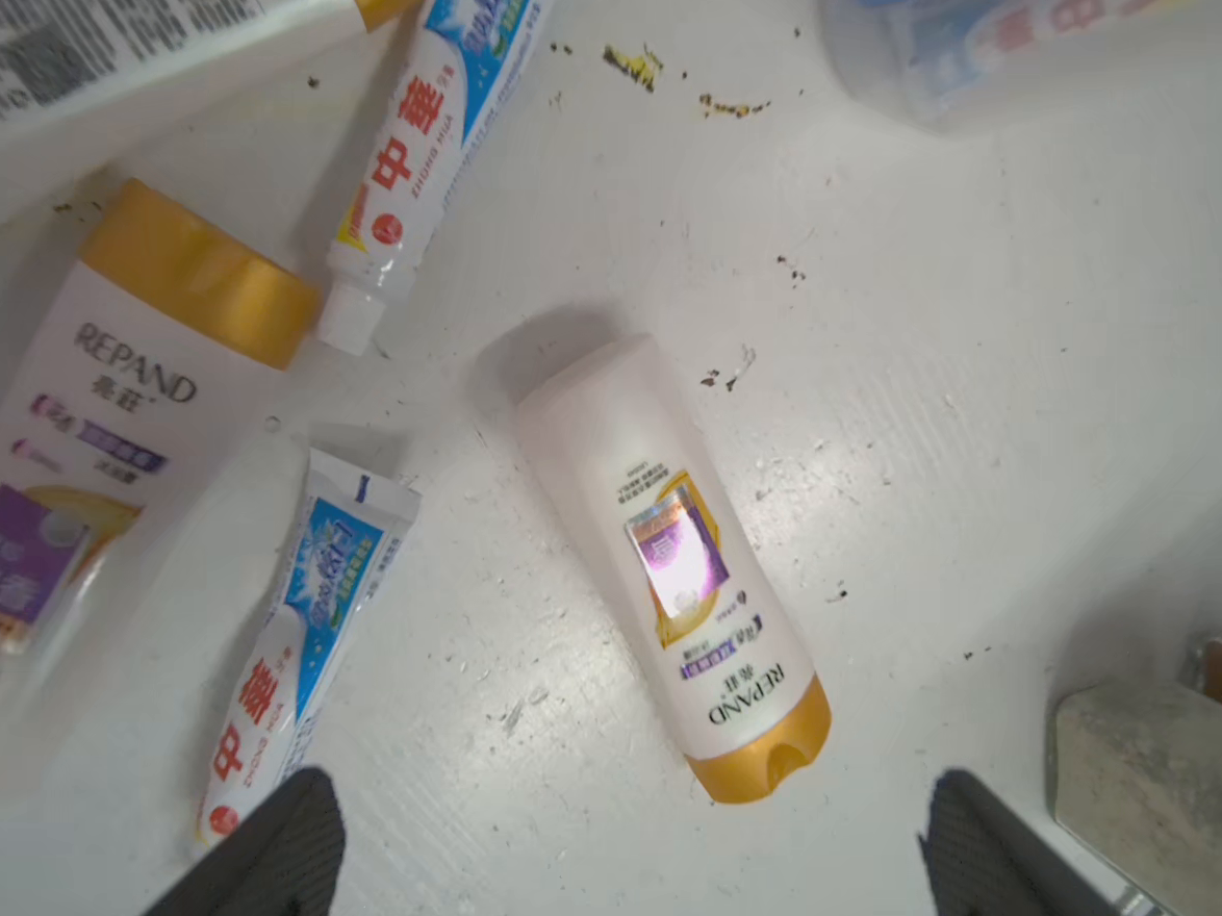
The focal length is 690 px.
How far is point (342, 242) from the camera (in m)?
0.152
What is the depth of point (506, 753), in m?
0.191
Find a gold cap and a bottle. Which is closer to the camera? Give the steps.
Gold cap: pixel (155, 246), depth ≈ 13.8 cm
Bottle: pixel (613, 444), depth ≈ 16.7 cm
Comparison: 13.8 < 16.7
Answer: gold cap
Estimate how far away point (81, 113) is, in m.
0.130
